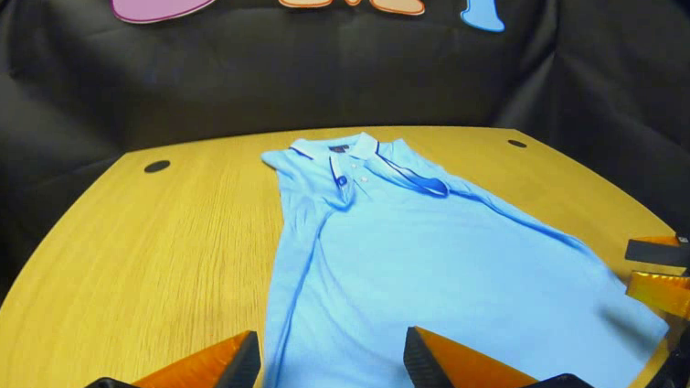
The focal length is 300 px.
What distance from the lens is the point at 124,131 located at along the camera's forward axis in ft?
1.698

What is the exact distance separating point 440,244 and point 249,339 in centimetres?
22.5

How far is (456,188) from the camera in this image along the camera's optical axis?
1.276 feet

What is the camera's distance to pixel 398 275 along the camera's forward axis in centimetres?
24.9

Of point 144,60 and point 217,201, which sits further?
point 144,60

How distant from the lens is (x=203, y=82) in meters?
0.525

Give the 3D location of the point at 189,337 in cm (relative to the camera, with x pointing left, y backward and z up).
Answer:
(11.8, -17.5, -12.2)

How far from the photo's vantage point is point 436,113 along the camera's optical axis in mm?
716

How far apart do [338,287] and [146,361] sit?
175mm

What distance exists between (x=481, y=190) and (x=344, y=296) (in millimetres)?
271

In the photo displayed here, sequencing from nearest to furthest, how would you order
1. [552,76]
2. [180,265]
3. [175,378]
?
1. [175,378]
2. [180,265]
3. [552,76]

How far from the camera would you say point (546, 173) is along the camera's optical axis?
0.495 metres

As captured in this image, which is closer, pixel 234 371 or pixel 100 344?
pixel 234 371

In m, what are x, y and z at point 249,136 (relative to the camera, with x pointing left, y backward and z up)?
(0.212, -0.618, 0.148)

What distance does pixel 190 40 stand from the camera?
18.12 inches

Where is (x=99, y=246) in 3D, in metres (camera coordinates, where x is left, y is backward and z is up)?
(0.299, -0.258, -0.065)

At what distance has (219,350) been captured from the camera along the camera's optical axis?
107 mm

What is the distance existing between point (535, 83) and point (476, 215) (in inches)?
28.91

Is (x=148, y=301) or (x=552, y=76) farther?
(x=552, y=76)

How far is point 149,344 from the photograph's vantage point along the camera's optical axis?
6.31 inches

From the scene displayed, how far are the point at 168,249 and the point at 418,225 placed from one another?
0.277 meters

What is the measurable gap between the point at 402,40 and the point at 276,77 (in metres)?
0.303

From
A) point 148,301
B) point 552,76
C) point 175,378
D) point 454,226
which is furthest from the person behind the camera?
point 552,76
